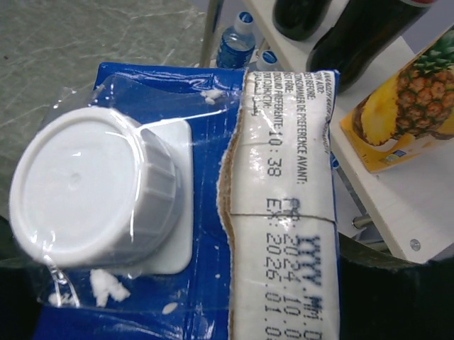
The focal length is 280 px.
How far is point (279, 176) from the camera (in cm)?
6.1
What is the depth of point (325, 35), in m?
0.30
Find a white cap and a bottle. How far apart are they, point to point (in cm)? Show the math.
White cap: at (243, 23), depth: about 45.0 cm
Bottle: at (237, 46), depth: about 48.4 cm
Gap in the image plane: about 2.5 cm
Depth gap = 48.4 - 45.0 = 3.4 cm
Total distance = sqrt(gap in the image plane^2 + depth gap^2) = sqrt(2.5^2 + 3.4^2) = 4.2 cm
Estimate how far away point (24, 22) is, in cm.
66.5
